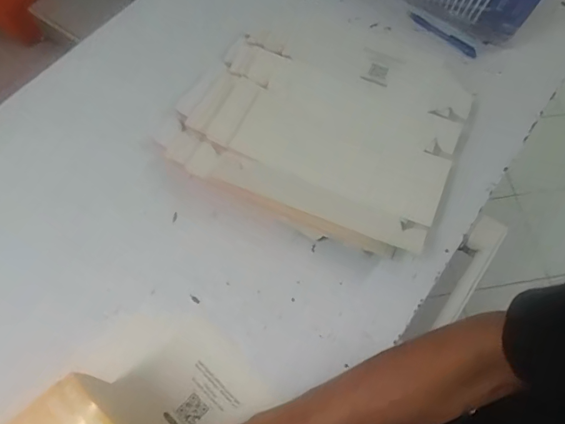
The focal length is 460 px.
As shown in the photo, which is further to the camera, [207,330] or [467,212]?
[467,212]

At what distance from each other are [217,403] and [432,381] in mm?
255

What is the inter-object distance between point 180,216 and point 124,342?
17.3cm

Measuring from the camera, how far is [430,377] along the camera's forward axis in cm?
40.5

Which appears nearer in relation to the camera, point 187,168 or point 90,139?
point 187,168

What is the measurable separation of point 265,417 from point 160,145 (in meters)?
0.394

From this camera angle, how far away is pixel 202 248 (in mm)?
616

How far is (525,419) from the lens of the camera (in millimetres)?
397

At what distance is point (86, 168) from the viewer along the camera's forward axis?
670mm

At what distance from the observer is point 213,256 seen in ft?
2.005

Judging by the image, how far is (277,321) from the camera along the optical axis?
581mm

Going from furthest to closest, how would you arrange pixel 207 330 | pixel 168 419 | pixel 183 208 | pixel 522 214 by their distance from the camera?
pixel 522 214, pixel 183 208, pixel 207 330, pixel 168 419

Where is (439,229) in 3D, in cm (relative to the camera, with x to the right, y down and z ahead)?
(21.6, 2.4, 62.2)

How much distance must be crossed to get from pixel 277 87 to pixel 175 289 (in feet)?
1.038

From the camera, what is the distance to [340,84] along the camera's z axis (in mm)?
674

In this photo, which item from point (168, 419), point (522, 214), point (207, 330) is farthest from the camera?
point (522, 214)

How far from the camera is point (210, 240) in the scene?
0.621 m

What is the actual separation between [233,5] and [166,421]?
0.852 m

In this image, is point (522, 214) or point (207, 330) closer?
point (207, 330)

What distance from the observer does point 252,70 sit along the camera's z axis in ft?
2.227

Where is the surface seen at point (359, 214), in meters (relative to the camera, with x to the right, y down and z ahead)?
(0.098, 0.003, 0.585)

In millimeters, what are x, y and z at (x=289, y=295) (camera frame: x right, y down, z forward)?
(9, 107, 592)

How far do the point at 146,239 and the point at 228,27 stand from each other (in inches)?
25.21
